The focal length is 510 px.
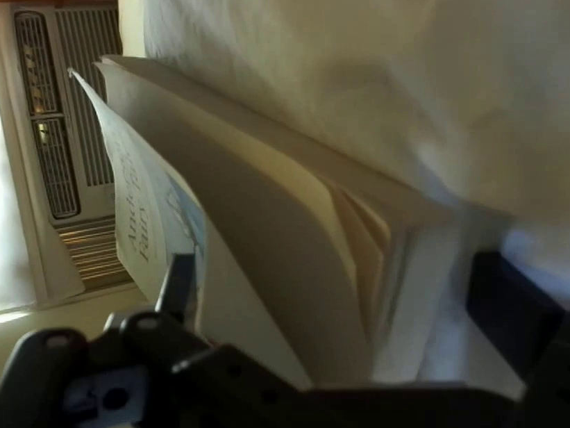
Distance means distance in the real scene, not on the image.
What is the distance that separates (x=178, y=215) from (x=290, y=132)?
0.059 m

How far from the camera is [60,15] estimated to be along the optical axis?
102.6 cm

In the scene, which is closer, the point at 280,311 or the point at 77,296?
the point at 280,311

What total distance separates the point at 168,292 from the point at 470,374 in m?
0.098

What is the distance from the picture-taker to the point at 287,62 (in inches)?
6.18

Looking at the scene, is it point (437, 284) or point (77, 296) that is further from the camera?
point (77, 296)

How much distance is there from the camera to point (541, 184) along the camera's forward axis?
13.1cm

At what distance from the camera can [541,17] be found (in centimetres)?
11.2

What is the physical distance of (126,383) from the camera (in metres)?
0.112

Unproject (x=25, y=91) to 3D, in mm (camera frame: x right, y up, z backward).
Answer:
(-537, 254, -1007)

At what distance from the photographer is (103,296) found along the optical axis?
110.1 cm

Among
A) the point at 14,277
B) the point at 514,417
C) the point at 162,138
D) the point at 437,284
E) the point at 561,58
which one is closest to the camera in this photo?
the point at 514,417

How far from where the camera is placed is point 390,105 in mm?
139

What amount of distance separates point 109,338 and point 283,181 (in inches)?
2.59

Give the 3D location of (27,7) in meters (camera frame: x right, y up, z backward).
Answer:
(-0.529, 0.425, -0.999)

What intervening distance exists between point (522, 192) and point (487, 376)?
0.202ft

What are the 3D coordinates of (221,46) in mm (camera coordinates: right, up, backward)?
(-24, 62, -186)

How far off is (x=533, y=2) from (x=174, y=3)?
0.466 feet

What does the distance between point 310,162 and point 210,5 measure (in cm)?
7.6

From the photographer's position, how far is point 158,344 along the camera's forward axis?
4.21 inches

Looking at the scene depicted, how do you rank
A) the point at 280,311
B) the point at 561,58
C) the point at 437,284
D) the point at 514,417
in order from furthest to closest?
the point at 280,311 > the point at 437,284 > the point at 561,58 > the point at 514,417

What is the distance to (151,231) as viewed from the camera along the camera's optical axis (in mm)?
248

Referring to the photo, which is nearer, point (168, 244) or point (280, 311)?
point (280, 311)
